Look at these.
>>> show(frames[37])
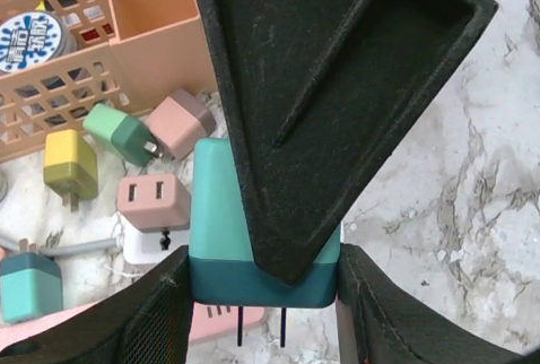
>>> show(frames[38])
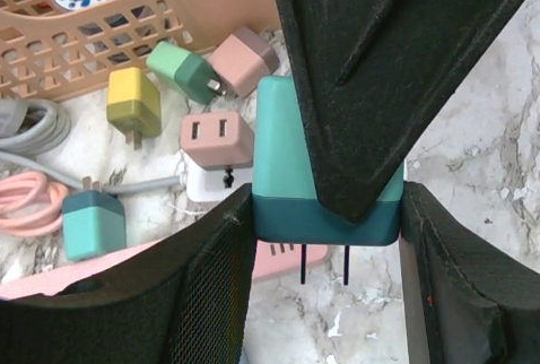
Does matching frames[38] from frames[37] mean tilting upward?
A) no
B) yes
A
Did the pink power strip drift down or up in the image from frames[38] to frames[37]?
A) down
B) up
A
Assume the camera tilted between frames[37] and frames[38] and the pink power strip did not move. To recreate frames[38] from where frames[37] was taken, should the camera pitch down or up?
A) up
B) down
B
